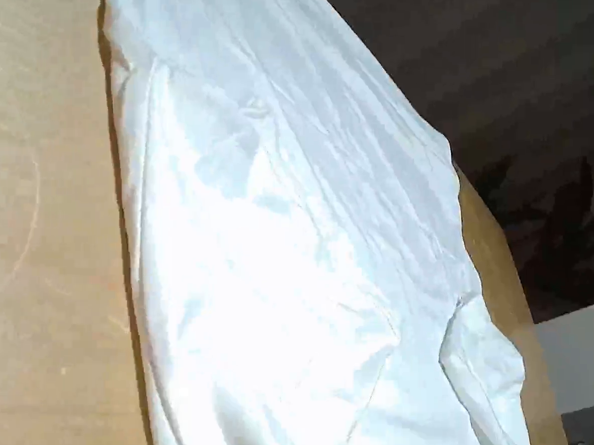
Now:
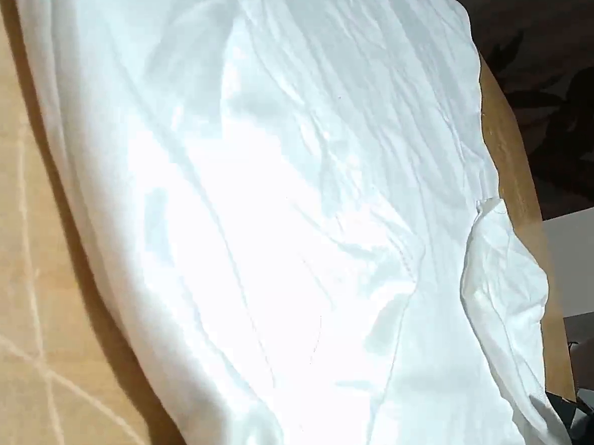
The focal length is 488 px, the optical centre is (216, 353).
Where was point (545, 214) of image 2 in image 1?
[537, 319]
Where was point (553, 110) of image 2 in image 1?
[540, 225]
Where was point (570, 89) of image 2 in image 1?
[556, 204]
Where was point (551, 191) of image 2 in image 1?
[543, 299]
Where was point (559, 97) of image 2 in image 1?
[544, 211]
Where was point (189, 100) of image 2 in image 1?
[233, 206]
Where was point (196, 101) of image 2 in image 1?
[237, 207]
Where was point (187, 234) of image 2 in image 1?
[233, 286]
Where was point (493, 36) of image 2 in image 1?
[482, 161]
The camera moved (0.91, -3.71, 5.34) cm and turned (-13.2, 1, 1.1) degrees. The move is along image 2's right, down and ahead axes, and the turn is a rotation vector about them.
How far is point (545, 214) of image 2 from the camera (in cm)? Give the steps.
Same point in image 1: (537, 319)
Lens distortion: too large to triangulate
Depth by eye ≈ 124.6 cm
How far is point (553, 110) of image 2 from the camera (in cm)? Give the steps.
Same point in image 1: (540, 225)
Lens distortion: too large to triangulate
Depth by eye ≈ 114.8 cm
